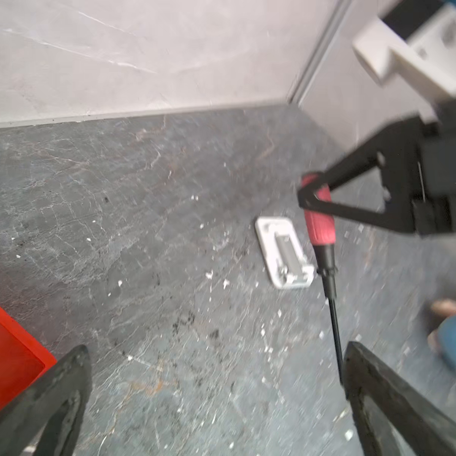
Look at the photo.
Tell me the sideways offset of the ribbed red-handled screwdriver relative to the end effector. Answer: right 8.5 cm
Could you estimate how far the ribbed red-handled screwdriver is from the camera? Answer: around 20.4 cm
